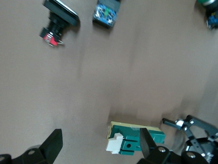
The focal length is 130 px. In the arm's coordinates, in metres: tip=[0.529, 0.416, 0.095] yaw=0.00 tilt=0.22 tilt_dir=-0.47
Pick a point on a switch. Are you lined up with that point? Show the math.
Switch: pixel (136, 139)
Where the gripper would land: (93, 101)
Offset right in the picture ≈ 0.073 m
Offset up in the picture ≈ -0.063 m
Picture right, in the arm's axes = (cos(yaw), sin(yaw)) = (cos(0.00), sin(0.00)) = (1.000, 0.000)
Picture up, in the arm's axes = (-sin(yaw), cos(yaw)) = (0.000, 1.000)
Move = offset right × picture right + offset up × picture up = 0.073 × (1.000, 0.000) + (-0.063) × (0.000, 1.000) = (0.073, -0.063) m
Goal = tip + move = (0.529, 0.416) + (0.073, -0.063) = (0.602, 0.353) m
Length of the move = √(0.073² + (-0.063)²) = 0.096 m
Lined up (within 0.02 m)? 0.096 ≥ 0.02, so no
